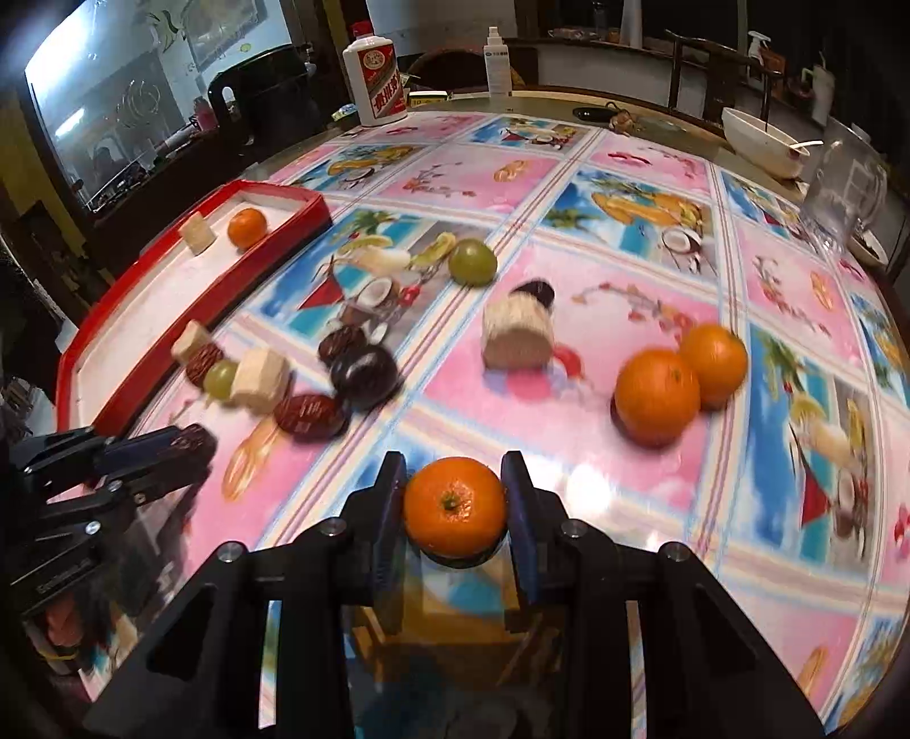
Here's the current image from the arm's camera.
[request] What distance separates the pale cut cylinder chunk at <516, 322> from the orange at <456, 498>? Answer in a sentence.
[reply] The estimated distance from the orange at <456, 498> to the pale cut cylinder chunk at <516, 322> is 7.0 centimeters.
